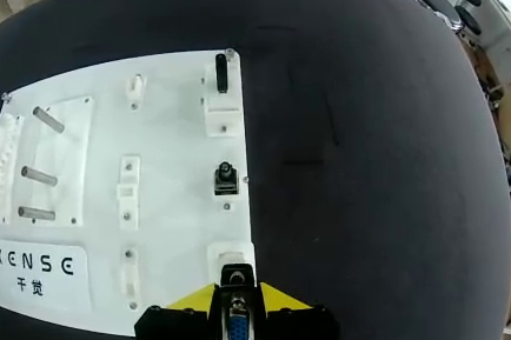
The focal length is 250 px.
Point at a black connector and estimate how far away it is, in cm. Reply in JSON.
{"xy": [225, 177], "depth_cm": 16.8}
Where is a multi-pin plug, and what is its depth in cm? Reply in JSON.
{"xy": [237, 333], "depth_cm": 9.3}
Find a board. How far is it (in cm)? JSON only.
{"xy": [170, 157], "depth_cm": 18.9}
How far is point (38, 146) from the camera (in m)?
0.172
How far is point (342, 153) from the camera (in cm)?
21.4
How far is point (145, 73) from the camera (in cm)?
19.8
